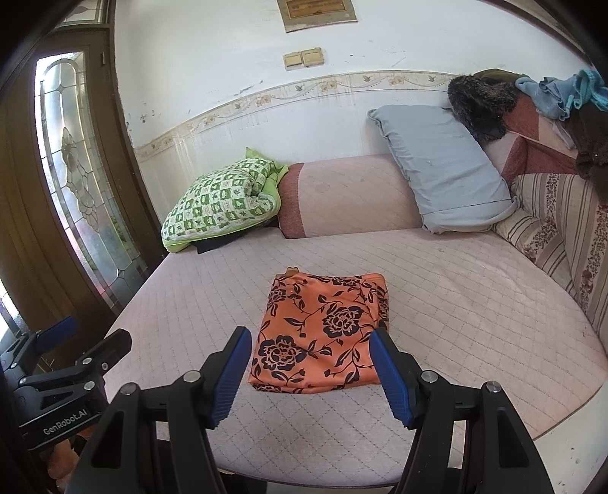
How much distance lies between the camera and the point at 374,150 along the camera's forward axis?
0.904 m

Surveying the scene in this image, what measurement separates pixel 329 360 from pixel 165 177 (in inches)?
53.17

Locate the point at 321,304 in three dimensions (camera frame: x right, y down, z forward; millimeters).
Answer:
(25, 73, 453)

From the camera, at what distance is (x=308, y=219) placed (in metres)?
0.820

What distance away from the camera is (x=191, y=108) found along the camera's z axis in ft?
2.869

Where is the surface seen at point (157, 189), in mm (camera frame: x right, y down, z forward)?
(-915, -467, 1149)

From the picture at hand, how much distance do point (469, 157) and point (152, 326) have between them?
1.112 metres

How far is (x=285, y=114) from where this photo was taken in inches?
34.28

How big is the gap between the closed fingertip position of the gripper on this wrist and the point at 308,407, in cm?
26.0

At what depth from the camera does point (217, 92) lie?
0.824 metres

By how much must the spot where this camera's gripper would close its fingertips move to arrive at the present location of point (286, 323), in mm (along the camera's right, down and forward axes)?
(-39, 63, 271)

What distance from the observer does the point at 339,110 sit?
82.7cm

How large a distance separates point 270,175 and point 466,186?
71.8cm

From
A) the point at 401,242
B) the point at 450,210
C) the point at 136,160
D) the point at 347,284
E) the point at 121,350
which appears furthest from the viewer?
the point at 136,160

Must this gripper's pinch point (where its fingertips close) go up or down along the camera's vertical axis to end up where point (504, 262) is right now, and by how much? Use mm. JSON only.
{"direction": "up", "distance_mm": 49}

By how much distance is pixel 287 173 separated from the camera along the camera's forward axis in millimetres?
893

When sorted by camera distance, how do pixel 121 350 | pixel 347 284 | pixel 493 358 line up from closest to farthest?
1. pixel 121 350
2. pixel 493 358
3. pixel 347 284

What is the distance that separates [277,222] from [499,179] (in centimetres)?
85.3

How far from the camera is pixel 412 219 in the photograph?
73.8cm

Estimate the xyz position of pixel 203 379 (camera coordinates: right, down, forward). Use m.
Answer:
(-0.042, 0.045, 0.079)

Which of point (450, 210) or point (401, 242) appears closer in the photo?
point (450, 210)

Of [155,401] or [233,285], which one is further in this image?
[233,285]

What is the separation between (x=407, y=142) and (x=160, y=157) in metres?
1.269

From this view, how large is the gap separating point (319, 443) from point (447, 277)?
45.7cm

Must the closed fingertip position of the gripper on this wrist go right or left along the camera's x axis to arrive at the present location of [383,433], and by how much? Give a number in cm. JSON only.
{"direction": "right", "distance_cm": 10.7}

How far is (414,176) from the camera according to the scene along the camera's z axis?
2.047 ft

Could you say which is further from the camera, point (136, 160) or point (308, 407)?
point (136, 160)
